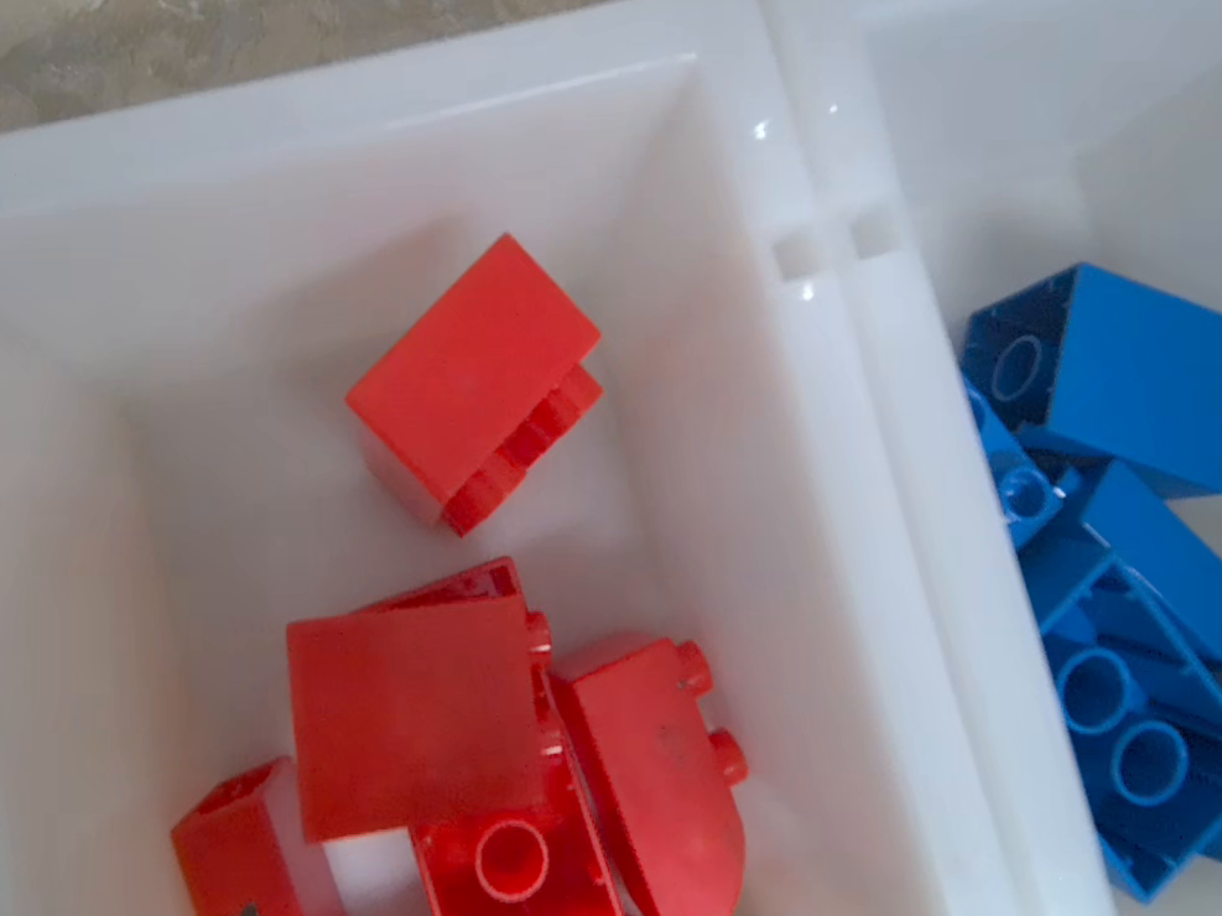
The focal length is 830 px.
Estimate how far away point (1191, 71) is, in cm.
15.5
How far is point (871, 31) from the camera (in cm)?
11.2
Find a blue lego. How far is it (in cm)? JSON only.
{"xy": [1111, 368], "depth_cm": 15.4}
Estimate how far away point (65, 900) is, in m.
0.102
